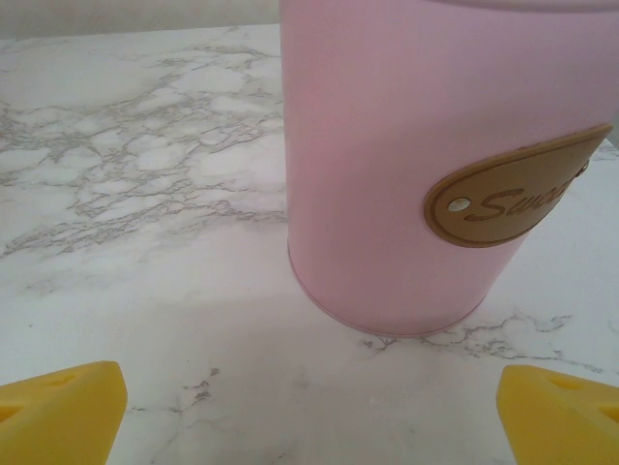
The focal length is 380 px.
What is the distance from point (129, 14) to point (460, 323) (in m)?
0.411

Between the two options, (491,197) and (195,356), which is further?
(195,356)

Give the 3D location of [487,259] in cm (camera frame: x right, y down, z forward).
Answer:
(6.0, 0.8, 12.8)

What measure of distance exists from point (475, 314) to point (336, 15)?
0.477 feet

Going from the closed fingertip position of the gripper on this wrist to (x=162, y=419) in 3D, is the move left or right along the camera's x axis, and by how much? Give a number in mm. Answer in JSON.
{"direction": "left", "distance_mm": 57}

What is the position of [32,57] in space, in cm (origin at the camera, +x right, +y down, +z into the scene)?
(-24.3, -15.6, 33.1)

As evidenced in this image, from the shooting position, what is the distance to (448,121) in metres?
0.085

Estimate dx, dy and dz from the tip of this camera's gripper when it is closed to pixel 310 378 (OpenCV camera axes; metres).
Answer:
(0.000, 0.023, 0.064)

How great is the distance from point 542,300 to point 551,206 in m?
0.083

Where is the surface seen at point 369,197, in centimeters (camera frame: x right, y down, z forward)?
(1.8, -1.1, 11.1)

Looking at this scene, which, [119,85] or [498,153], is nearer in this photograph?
[498,153]

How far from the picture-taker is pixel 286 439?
14.3 cm

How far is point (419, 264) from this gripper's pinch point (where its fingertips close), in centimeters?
5.6

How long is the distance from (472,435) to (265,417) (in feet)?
0.261

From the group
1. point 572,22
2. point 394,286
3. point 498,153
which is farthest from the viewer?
point 394,286

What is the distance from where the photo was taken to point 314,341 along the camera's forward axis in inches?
6.60

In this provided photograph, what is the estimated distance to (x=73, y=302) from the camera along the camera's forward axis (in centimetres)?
17.9

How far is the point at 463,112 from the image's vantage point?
3.26 inches

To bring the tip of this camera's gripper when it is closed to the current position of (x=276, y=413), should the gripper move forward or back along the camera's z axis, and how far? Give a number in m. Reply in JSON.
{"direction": "forward", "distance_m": 0.055}

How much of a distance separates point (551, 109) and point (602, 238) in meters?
0.167

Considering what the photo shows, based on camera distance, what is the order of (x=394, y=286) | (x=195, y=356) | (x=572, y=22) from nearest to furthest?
1. (x=572, y=22)
2. (x=394, y=286)
3. (x=195, y=356)

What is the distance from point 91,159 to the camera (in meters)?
0.245

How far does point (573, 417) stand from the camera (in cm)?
6.8

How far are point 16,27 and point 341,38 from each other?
436 mm

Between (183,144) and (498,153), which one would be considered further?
(183,144)

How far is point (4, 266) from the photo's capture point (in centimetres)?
19.1

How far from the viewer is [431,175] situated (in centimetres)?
9.8
